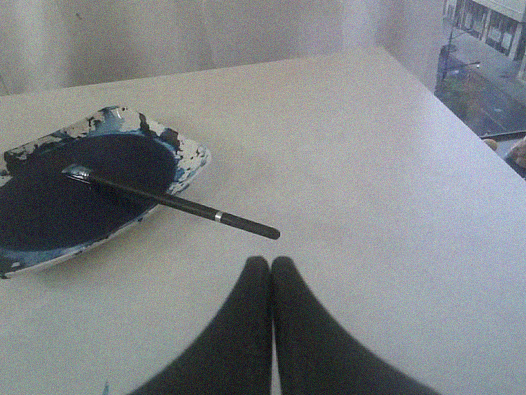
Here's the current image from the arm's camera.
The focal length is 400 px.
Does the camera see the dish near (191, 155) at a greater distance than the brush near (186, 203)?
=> Yes
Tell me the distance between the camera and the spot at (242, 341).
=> 7.6 centimeters
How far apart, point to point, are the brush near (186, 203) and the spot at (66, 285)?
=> 11.6 centimeters
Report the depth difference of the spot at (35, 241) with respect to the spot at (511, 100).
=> -171.1 centimeters
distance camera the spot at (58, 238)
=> 37.5 centimeters
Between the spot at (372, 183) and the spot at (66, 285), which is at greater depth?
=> The spot at (372, 183)
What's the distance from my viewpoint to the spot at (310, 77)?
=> 65.0 centimeters
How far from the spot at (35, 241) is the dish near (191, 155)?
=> 17.2 centimeters
